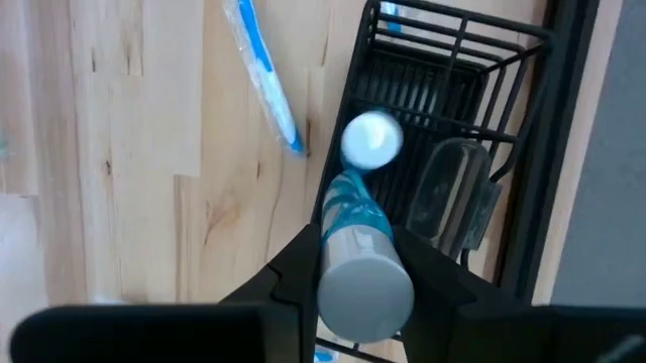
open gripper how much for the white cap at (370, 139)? Approximately 2.5 centimetres.
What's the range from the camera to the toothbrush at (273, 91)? Approximately 22.1 centimetres.
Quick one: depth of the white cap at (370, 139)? Approximately 13.3 centimetres.
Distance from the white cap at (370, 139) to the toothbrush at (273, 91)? Approximately 11.2 centimetres.
